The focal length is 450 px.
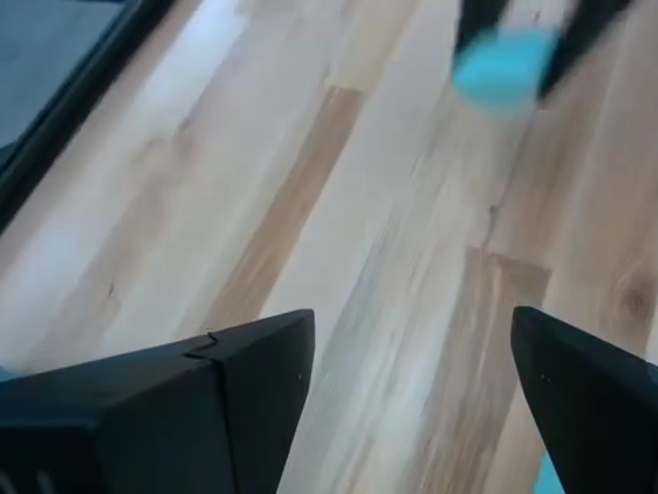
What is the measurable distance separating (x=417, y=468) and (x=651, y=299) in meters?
0.123

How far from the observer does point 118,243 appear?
0.979 ft

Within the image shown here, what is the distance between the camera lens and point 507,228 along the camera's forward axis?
212mm

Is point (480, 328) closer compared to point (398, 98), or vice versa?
point (480, 328)

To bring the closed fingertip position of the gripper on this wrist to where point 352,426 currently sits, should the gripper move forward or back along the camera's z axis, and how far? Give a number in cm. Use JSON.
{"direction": "forward", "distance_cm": 9.1}

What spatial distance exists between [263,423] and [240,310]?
17.5 centimetres

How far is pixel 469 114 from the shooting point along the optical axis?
0.248 m

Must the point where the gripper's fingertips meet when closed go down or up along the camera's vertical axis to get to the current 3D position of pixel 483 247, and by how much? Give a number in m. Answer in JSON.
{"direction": "up", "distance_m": 0.020}

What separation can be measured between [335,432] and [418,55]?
0.228 m

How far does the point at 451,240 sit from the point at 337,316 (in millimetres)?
69

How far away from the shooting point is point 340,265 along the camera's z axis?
23.6 cm

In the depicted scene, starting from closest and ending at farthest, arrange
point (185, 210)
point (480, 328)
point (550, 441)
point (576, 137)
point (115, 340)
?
point (550, 441) < point (480, 328) < point (576, 137) < point (115, 340) < point (185, 210)

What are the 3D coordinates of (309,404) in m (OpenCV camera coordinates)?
(-0.009, 0.074, 0.211)

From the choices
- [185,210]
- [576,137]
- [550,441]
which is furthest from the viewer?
[185,210]

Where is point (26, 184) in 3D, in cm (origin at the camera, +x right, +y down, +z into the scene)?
(-22.4, -4.6, 35.1)

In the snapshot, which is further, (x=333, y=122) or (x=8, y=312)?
(x=8, y=312)

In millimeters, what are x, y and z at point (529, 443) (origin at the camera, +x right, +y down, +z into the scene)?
(81, 80, 171)

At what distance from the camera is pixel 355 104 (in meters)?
0.281

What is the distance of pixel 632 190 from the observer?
19.8cm

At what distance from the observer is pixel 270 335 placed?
85mm

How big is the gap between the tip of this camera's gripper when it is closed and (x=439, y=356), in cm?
10.0

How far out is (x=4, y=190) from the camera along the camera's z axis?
344mm

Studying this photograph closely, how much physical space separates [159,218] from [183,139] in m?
0.063

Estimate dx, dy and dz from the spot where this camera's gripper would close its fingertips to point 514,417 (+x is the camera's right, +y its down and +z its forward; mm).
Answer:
(57, 51, 69)

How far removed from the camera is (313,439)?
0.203 meters

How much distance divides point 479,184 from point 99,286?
0.236 meters

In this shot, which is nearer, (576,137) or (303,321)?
(303,321)
